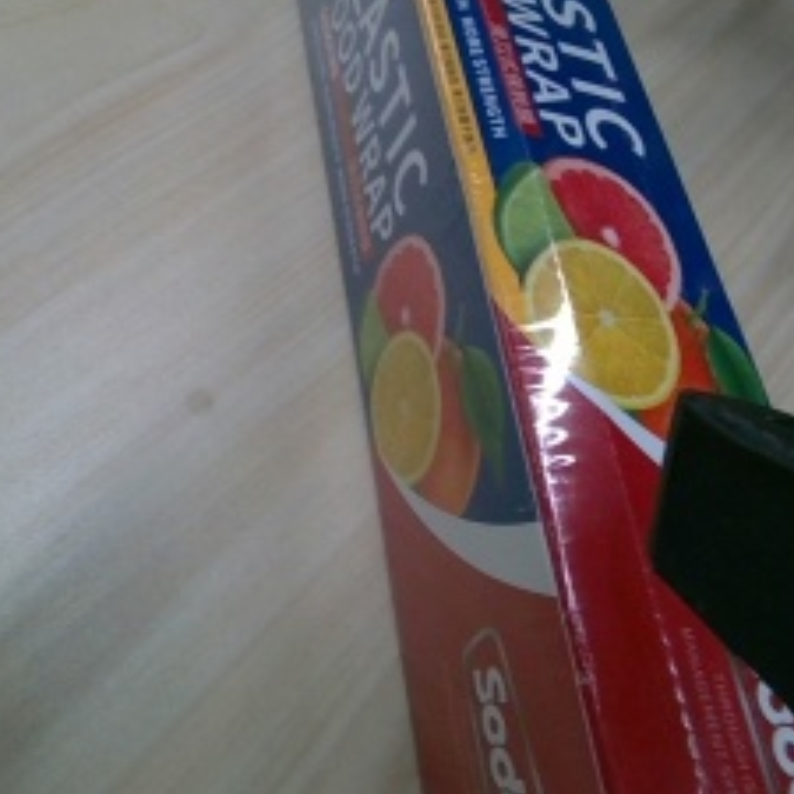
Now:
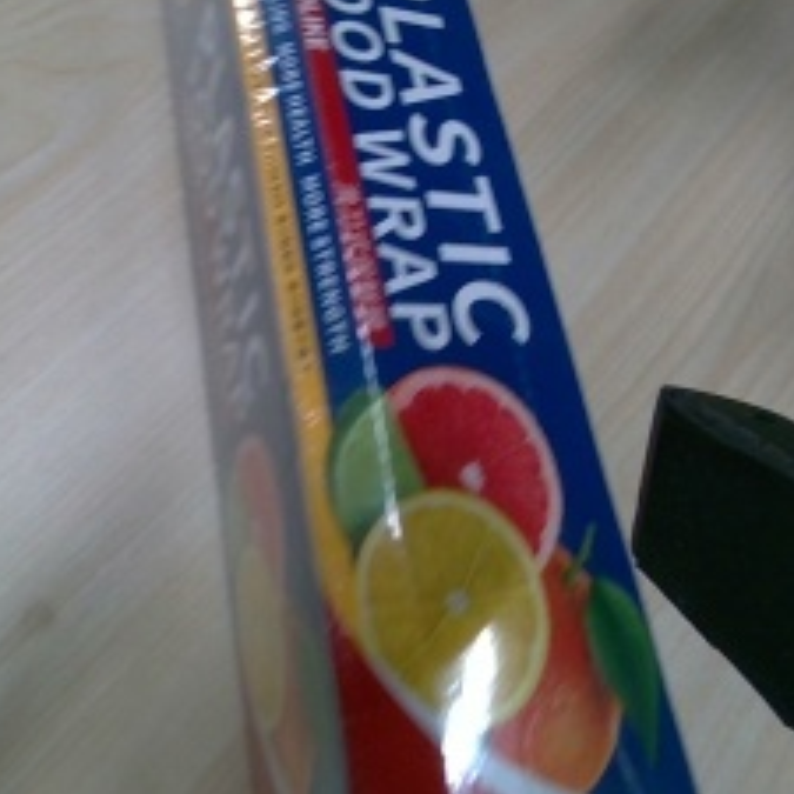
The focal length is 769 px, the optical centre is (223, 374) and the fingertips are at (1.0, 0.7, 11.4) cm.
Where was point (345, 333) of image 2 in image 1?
[503, 125]
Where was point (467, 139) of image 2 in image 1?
[584, 14]
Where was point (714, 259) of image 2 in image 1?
[756, 199]
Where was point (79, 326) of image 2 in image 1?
[229, 180]
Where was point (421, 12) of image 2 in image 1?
out of view
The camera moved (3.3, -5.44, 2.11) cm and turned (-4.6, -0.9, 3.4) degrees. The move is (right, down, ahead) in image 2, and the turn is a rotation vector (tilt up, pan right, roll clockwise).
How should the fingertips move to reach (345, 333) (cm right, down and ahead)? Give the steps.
Same point in image 1: (503, 125)
Lens distortion: small
Without the rotation = (503, 125) rotated by (4.6, 0.9, -3.4) degrees = (508, 36)
Disparity in y = 36 - 333 = -297 px
Pixels from centre = 36 - 374 = -338 px
Depth = (focal length · move down - pixels from centre · move ahead) / disparity = (769 · (-5.44) - (-338) · 2.11) / (-297) = (-4183.36 - (-713.18)) / (-297) = -3470.18 / (-297) = 11.7 cm
Right of the camera = (x - centre x) · depth / focal length = (345 - 223) · 11.7 / 769 = 1.9 cm
Down from the camera = (y - centre y) · depth / focal length = (333 - 374) · 11.7 / 769 = -0.6 cm
Offset = (right, down, depth) - fingertips = (1.9, -0.6, 11.7) - (1.0, 0.7, 11.4) = (0.9, -1.3, 0.3) cm
Between the fingers? maybe
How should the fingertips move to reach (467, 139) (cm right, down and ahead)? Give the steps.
Same point in image 1: (584, 14)
Lens distortion: small
Without the rotation = (584, 14) rotated by (4.6, 0.9, -3.4) degrees = (590, -90)
Disparity in y = -90 - 139 = -229 px
Pixels from centre = -90 - 374 = -464 px
Depth = (focal length · move down - pixels from centre · move ahead) / disparity = (769 · (-5.44) - (-464) · 2.11) / (-229) = (-4183.36 - (-979.04)) / (-229) = -3204.32 / (-229) = 14.0 cm
Right of the camera = (x - centre x) · depth / focal length = (467 - 223) · 14.0 / 769 = 4.4 cm
Down from the camera = (y - centre y) · depth / focal length = (139 - 374) · 14.0 / 769 = -4.3 cm
Offset = (right, down, depth) - fingertips = (4.4, -4.3, 14.0) - (1.0, 0.7, 11.4) = (3.4, -5.0, 2.6) cm
Between the fingers? no
